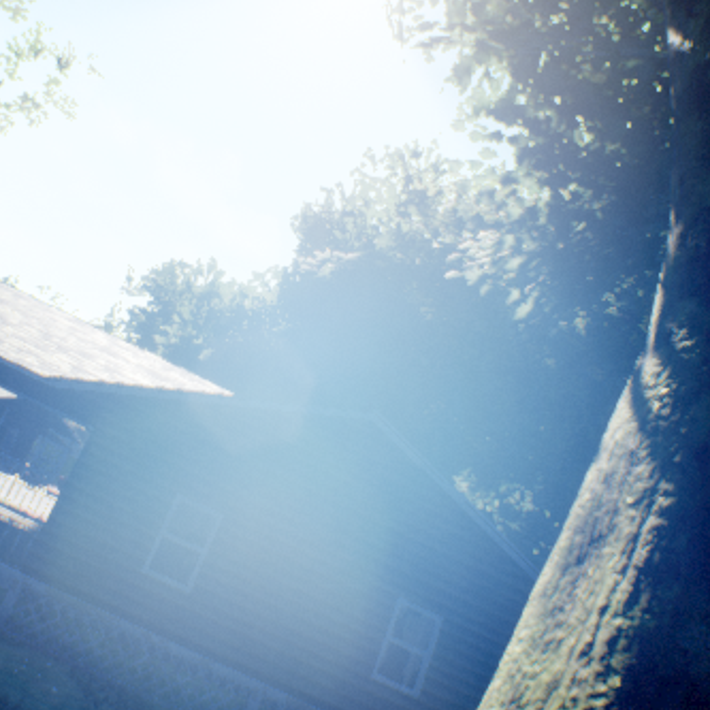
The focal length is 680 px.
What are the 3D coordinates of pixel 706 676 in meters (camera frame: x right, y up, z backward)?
(2.34, -2.17, -5.22)

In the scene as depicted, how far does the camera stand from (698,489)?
5850 millimetres

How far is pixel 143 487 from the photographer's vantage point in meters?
13.5

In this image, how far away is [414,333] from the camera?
32153 mm

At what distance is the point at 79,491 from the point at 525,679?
31.5 feet

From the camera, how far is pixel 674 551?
5.69 m

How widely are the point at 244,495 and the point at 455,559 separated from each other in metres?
4.70

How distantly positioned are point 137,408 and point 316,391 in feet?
59.2

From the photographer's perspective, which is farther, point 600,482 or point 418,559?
point 418,559

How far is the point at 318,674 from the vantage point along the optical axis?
45.7 ft

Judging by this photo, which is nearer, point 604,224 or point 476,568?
point 476,568

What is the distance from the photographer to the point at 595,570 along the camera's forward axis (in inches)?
251

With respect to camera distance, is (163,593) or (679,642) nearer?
(679,642)

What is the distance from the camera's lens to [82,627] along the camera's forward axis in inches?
622

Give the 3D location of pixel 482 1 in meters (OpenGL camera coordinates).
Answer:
(3.13, 8.94, -17.00)

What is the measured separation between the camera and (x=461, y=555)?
1526 cm

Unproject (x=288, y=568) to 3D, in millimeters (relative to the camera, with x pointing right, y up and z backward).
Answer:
(-1432, -4245, -14094)

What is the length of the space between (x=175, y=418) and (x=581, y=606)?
951cm

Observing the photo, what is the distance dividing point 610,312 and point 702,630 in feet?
61.5

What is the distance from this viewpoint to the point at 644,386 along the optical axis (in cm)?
688

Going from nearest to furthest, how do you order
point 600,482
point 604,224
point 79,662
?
point 600,482, point 79,662, point 604,224

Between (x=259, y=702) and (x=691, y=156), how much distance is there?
11.8m

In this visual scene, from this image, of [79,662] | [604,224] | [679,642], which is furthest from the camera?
[604,224]
